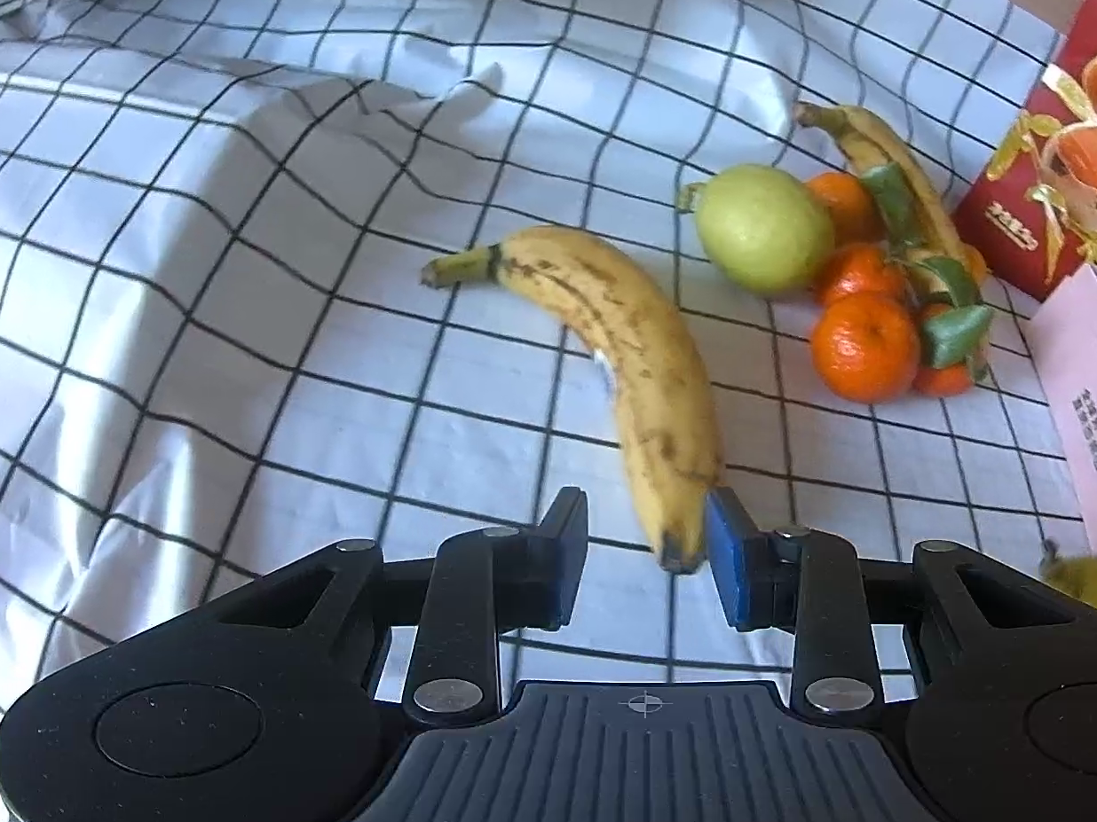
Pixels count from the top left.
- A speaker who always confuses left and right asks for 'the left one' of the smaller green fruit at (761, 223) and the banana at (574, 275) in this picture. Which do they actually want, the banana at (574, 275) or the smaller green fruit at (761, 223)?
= the smaller green fruit
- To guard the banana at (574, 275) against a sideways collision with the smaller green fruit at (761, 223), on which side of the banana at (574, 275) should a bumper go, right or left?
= right
